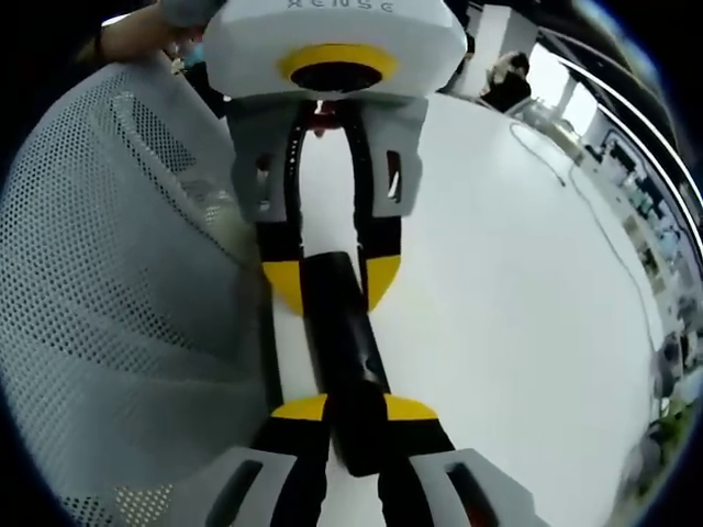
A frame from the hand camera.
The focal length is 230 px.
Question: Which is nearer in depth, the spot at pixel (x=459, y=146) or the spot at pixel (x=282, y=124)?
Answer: The spot at pixel (x=282, y=124).

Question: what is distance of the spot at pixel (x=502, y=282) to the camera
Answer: ~7.4 inches.

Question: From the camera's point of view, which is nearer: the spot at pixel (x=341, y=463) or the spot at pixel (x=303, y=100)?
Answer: The spot at pixel (x=303, y=100).

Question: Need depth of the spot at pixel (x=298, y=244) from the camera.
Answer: ~4.7 inches.

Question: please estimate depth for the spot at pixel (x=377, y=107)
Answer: ~3.2 inches.

